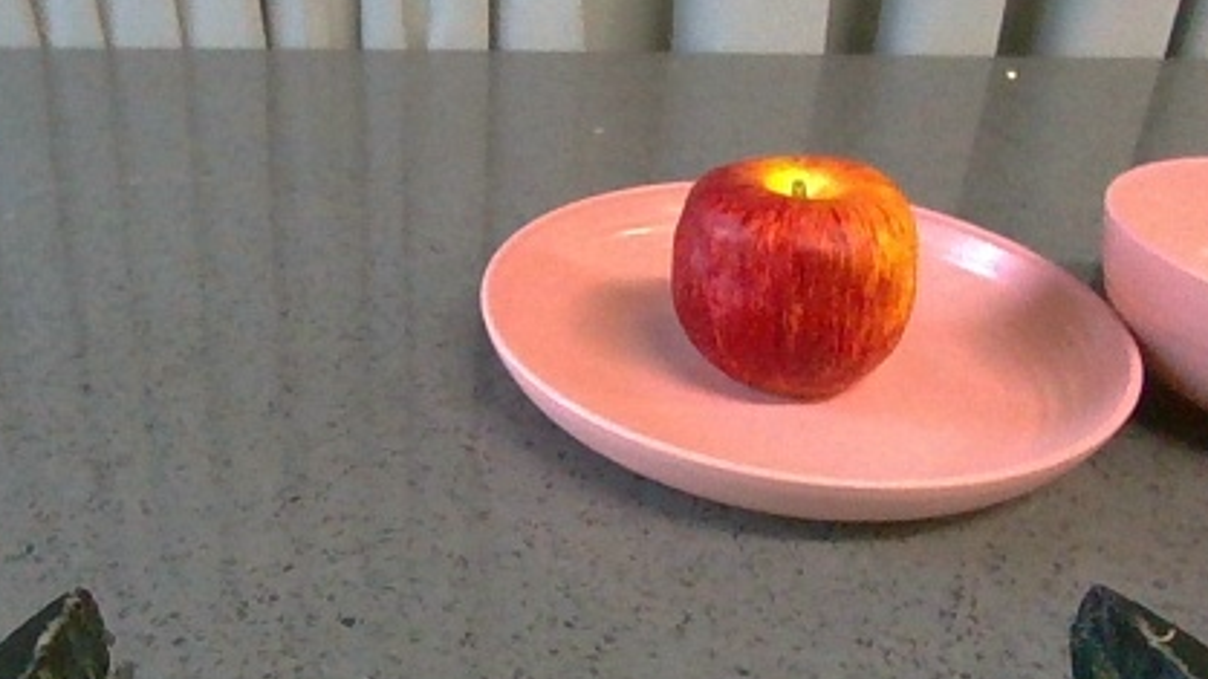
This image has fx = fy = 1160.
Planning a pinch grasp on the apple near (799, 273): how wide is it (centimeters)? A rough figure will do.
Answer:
7 centimeters
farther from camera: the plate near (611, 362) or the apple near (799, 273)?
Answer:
the plate
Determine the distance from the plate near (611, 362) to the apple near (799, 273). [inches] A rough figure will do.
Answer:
3 inches
